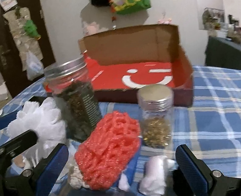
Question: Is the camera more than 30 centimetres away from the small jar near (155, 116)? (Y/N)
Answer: N

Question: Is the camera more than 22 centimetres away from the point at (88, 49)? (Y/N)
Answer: Y

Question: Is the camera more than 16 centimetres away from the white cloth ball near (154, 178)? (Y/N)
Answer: N

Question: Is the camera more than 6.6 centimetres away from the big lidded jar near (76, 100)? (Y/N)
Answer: Y

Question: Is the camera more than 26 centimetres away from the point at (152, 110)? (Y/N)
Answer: N

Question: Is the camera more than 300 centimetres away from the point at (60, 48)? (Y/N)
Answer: N

